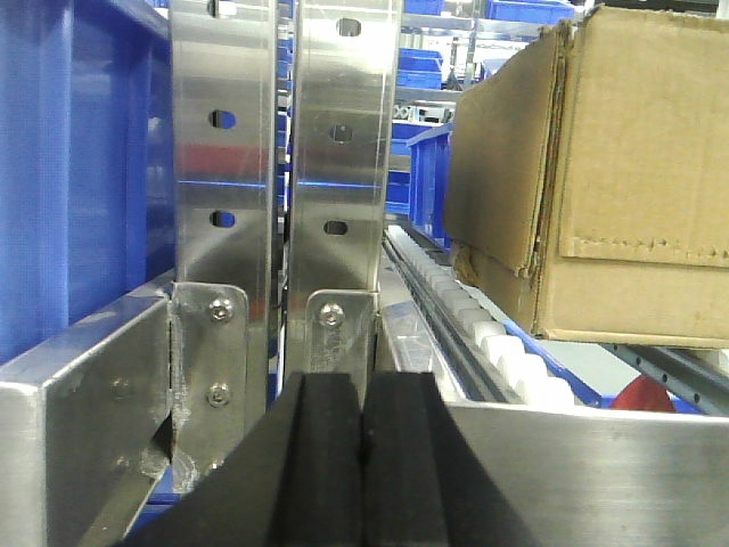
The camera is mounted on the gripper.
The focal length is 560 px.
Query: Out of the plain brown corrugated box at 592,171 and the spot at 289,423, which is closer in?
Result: spot at 289,423
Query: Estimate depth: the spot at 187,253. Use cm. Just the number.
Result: 28.0
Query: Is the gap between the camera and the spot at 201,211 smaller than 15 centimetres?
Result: No.
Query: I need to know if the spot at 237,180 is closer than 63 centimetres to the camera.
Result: Yes.
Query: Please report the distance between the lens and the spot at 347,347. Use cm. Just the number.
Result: 29.5
